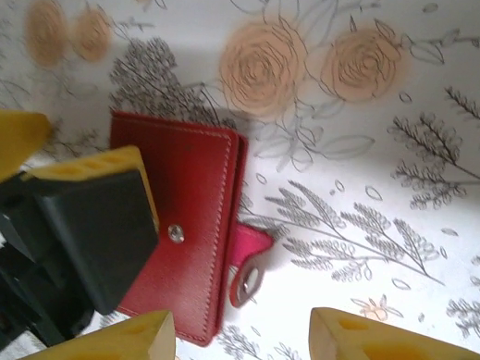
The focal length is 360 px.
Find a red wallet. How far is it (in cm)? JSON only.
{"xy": [194, 162], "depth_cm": 16.3}
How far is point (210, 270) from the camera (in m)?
0.17
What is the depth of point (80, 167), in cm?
13.5
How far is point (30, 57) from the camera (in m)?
0.23
